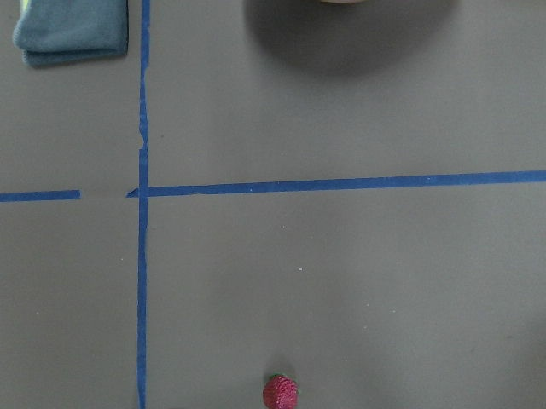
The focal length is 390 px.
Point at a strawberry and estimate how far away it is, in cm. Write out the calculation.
Location: (281, 389)
Endpoints: (263, 391), (297, 391)
Size in pixels = 297 − 263 = 34 px
Physical size ≈ 3.0 cm
Distance = focal length × physical size / size in pixels = 390 × 3.0 / 34 = 34.4 cm
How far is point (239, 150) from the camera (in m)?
0.388
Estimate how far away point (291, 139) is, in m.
0.380
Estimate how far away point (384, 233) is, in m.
0.360
